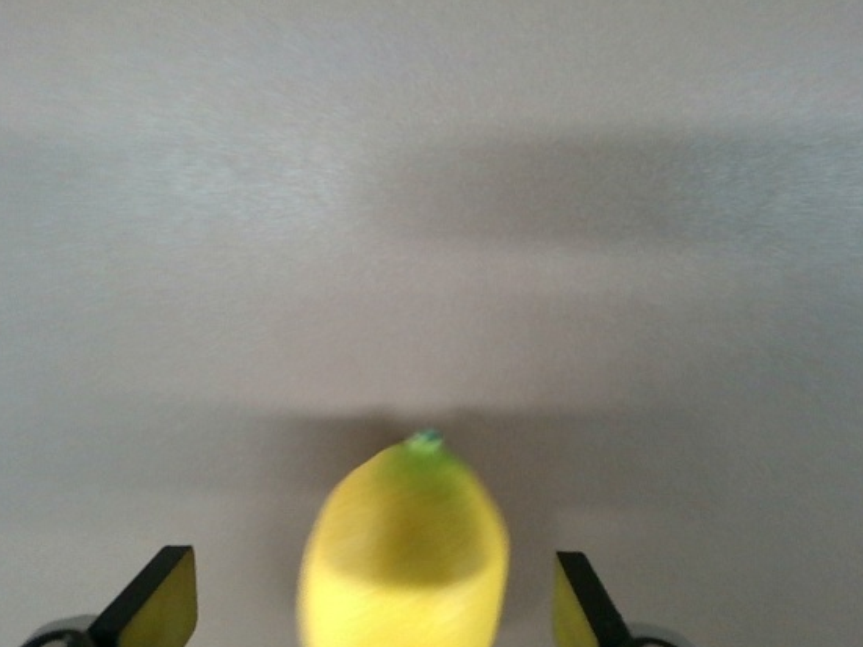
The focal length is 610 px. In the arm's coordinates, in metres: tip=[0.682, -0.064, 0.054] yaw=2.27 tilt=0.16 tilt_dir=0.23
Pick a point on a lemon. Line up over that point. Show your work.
Lemon: pixel (403, 581)
Going straight down, the gripper lands at: (375, 581)
Gap right in the image ≈ 0.008 m
Gap up in the image ≈ 0.002 m
Image right, in the arm's axes = (cos(yaw), sin(yaw)) = (cos(2.27), sin(2.27)) = (-0.644, 0.765)
Image up, in the arm's axes = (-sin(yaw), cos(yaw)) = (-0.765, -0.644)
Move = gap right × image right + gap up × image up = 0.008 × (-0.644, 0.765) + 0.002 × (-0.765, -0.644) = (-0.007, 0.005) m
New position = tip + move = (0.682, -0.064) + (-0.007, 0.005) = (0.675, -0.059) m
Distance to move = √((-0.007)² + 0.005²) = 0.009 m
Lined up before moving (within 0.02 m)? 0.009 < 0.02, so yes
